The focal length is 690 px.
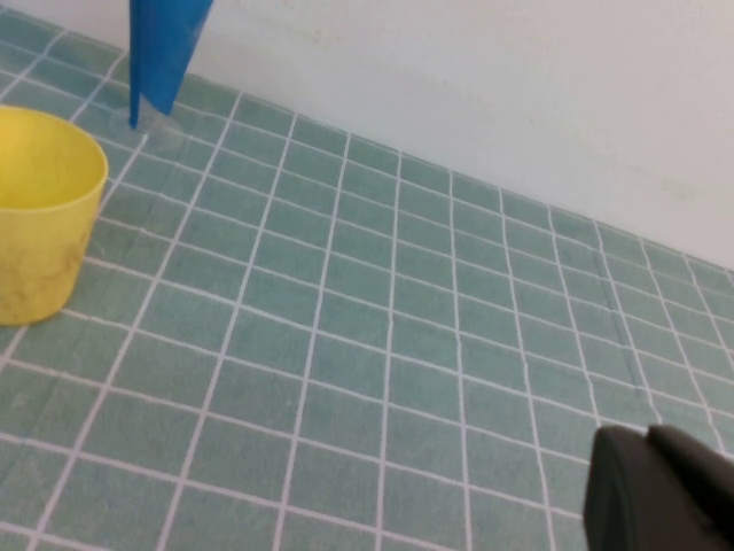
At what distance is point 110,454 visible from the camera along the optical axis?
12.24 inches

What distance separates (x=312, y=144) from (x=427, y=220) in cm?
11.2

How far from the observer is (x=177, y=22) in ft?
1.444

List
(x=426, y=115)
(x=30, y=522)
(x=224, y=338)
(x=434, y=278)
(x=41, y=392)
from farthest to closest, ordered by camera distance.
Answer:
(x=426, y=115) → (x=434, y=278) → (x=224, y=338) → (x=41, y=392) → (x=30, y=522)

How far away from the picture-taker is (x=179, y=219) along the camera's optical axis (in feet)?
1.432

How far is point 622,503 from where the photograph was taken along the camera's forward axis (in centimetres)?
9.2

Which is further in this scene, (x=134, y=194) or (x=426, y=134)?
(x=426, y=134)

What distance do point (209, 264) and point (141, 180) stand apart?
82mm

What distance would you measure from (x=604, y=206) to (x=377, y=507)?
40.1 cm

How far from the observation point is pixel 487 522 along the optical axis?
359 mm

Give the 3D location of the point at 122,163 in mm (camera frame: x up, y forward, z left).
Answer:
(80, 456, 155)

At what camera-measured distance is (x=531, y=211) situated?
0.608m

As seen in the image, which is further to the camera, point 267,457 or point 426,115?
point 426,115

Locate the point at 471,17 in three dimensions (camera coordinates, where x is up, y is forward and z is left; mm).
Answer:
(203, 530, -86)

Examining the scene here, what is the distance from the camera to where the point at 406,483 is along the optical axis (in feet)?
1.171

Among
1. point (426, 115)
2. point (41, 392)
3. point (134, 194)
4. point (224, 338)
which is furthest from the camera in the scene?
point (426, 115)

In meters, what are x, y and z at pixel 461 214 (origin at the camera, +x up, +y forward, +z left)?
(0.058, 0.563, -0.084)

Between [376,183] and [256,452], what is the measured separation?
10.87 inches

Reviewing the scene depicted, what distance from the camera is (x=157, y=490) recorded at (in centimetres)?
30.7

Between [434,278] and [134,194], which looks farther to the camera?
[434,278]

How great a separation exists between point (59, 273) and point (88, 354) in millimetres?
43

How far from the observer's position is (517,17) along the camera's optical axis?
1.731 ft

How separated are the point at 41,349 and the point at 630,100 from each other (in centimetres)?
47.2
